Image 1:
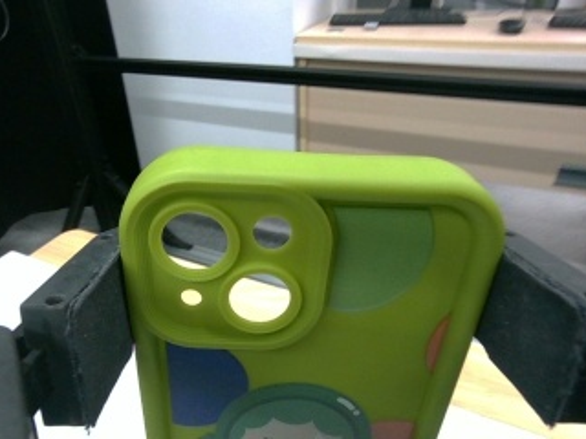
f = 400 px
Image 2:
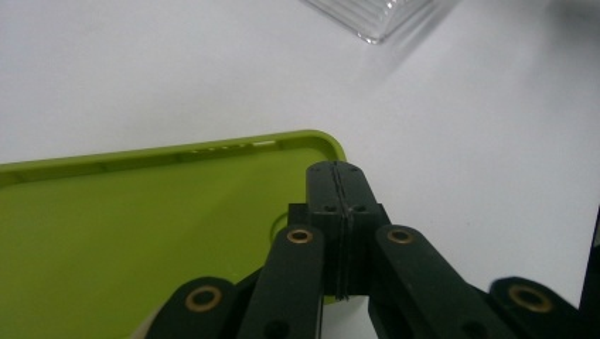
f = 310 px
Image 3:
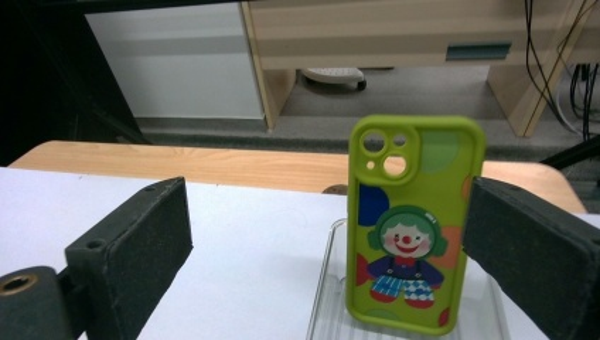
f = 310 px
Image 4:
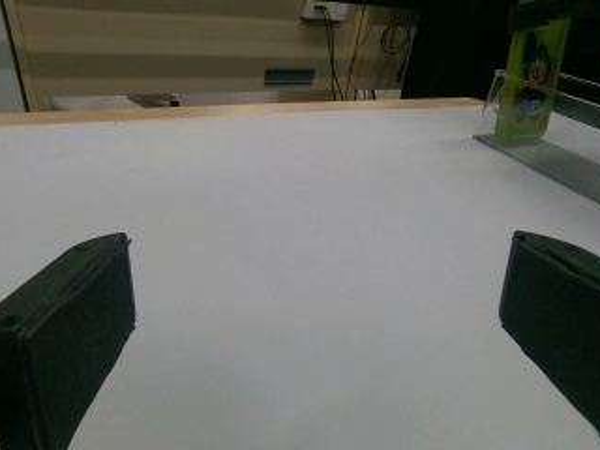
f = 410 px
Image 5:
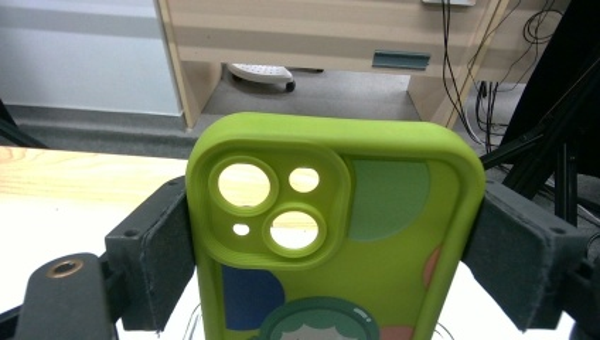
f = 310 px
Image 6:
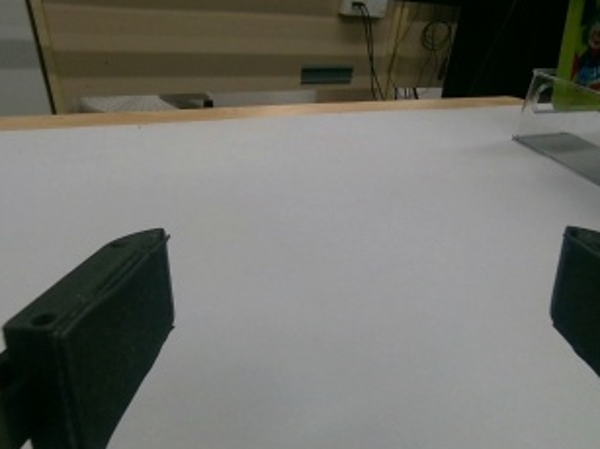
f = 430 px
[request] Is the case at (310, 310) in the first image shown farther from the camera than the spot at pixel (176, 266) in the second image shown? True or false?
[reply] false
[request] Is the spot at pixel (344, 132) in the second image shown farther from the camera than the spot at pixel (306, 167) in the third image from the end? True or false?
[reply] false
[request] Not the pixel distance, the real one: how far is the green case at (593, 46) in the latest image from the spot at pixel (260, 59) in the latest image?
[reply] about 1214 millimeters
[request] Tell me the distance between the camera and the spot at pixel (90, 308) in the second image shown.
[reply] about 110 millimeters
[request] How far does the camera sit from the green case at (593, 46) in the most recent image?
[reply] about 393 millimeters
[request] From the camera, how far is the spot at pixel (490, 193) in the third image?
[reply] about 81 millimeters
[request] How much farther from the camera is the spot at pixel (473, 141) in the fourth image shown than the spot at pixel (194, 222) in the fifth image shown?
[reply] 386 millimeters
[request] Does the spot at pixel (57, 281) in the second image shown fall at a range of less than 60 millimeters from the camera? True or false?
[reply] false
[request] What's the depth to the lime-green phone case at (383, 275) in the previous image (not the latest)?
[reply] about 87 millimeters
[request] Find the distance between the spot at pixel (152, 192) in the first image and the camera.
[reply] about 71 millimeters
